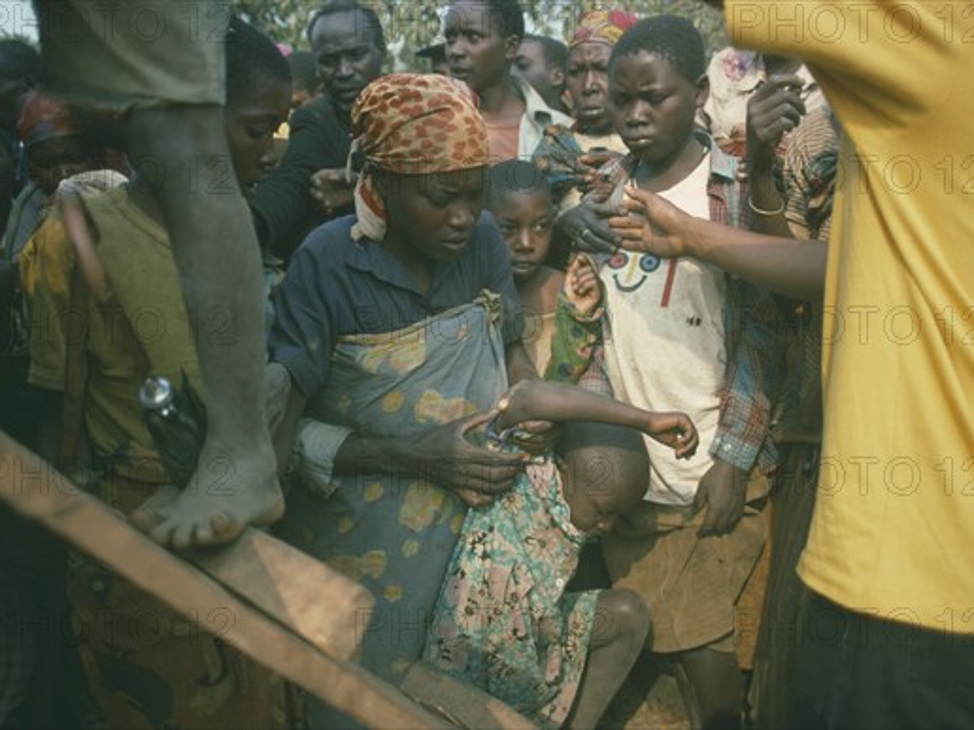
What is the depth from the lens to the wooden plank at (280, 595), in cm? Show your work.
Edge pixels: (191, 551), (357, 657)
Physical size across the line of sight ≈ 32.5 cm
Apparent size = √((357 − 191)² + (657 − 551)²) = 197 px
Focal length ≈ 1050 px
Distance = focal length × physical size ÷ apparent size = 1050 × 32.5 ÷ 197 = 173.2 cm
